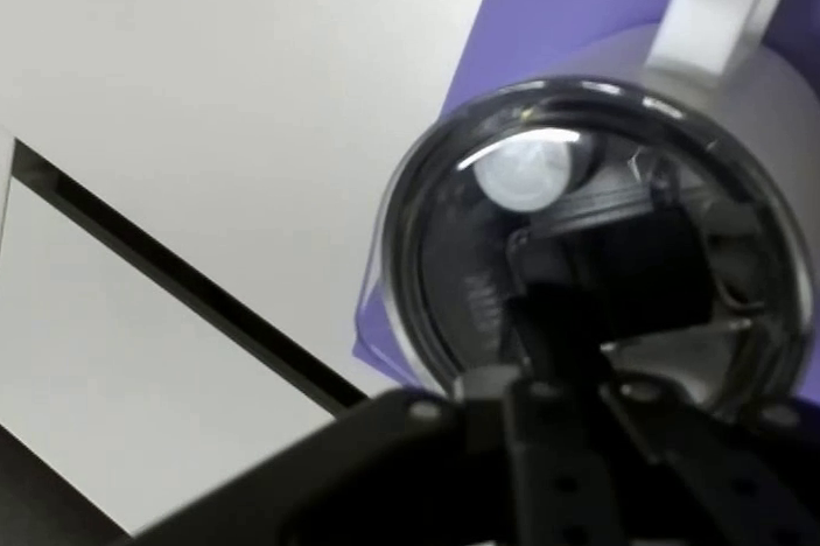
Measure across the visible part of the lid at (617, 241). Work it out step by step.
Real size ≈ 7.9 cm
Endpoints: (382, 223), (803, 256)
Size in pixels = √((803 − 382)² + (256 − 223)²) = 422 px
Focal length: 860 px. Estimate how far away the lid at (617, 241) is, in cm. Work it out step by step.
Depth = focal length × real size ÷ size in pixels = 860 × 7.9 ÷ 422 = 16.1 cm
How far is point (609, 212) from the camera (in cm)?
16.3
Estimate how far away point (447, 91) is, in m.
0.276
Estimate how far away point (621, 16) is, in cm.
24.1
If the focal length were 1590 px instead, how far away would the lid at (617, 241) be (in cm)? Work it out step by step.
Depth = focal length × real size ÷ size in pixels = 1590 × 7.9 ÷ 422 = 29.8 cm
